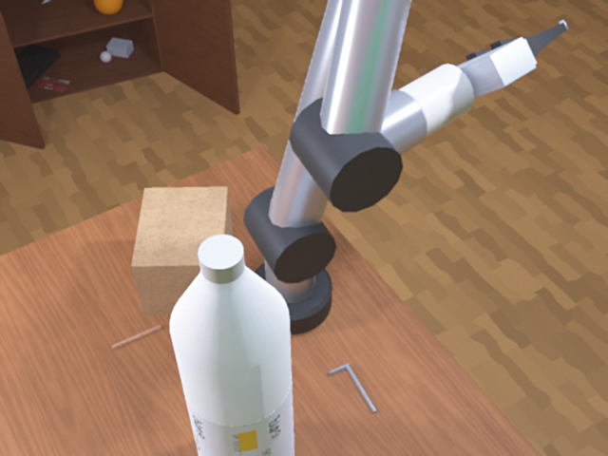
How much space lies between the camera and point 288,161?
0.727 meters

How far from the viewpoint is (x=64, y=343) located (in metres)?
0.852

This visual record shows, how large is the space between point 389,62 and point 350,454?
37.7 centimetres

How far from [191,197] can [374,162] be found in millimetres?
303

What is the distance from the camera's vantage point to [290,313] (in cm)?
83.2

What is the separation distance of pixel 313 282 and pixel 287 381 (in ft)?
0.774

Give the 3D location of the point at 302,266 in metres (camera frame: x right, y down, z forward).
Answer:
(-0.001, 0.038, 0.782)

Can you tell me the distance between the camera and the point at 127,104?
7.830 ft

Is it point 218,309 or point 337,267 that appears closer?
point 218,309

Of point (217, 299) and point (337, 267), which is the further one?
point (337, 267)

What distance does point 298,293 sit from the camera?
0.831 metres

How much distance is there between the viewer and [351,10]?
600mm

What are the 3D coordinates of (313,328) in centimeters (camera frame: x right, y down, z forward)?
(1.1, 10.8, 85.6)

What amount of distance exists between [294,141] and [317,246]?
0.138 metres

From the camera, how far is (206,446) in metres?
0.659

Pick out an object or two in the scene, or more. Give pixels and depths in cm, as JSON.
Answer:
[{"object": "box", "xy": [175, 241], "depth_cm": 83.3}]

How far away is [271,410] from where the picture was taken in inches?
24.32

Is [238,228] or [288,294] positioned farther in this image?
[238,228]
